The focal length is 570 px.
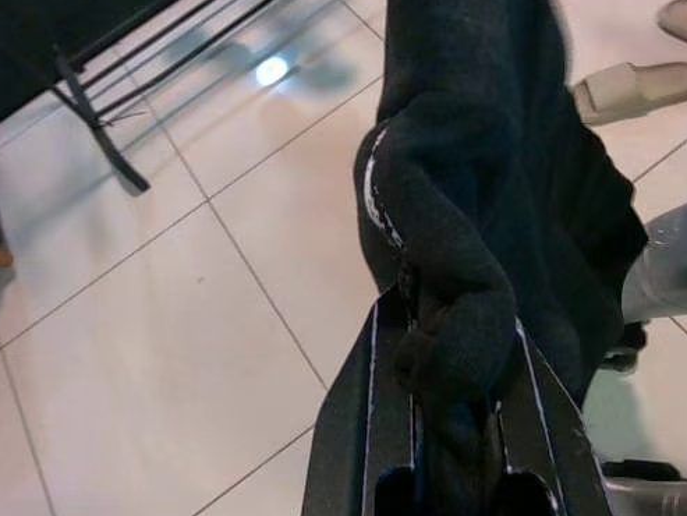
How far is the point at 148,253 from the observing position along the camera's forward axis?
1.13 m

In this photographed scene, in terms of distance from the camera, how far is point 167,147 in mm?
1230

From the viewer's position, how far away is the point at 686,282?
0.45 meters

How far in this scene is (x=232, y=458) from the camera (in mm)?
941

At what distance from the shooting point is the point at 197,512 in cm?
92.6

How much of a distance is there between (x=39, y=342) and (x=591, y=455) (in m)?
1.21

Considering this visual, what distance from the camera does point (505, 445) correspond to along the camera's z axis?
0.221ft

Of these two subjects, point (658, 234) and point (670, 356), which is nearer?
point (658, 234)

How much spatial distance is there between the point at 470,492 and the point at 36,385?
45.98 inches

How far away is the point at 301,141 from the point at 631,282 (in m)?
0.77

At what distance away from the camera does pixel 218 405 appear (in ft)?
3.21

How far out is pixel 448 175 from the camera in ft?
0.31

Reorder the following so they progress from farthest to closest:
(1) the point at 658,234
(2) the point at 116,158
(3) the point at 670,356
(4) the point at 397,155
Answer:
(2) the point at 116,158
(3) the point at 670,356
(1) the point at 658,234
(4) the point at 397,155

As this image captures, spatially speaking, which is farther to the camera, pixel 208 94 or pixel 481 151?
pixel 208 94

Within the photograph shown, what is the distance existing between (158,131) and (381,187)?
1267 millimetres

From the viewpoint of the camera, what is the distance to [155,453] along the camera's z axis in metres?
0.97

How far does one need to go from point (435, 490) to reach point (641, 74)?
1.12m

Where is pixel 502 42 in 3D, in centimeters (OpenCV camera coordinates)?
(3.0, -4.1, 10.3)

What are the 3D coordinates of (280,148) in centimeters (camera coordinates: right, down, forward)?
(-12.5, -22.2, 114.7)

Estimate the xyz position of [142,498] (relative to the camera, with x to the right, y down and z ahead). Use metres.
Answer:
(-0.319, 0.384, 0.954)

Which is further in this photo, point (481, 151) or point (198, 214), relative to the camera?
point (198, 214)

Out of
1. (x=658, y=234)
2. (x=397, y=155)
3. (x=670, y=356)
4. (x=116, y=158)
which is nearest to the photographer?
(x=397, y=155)
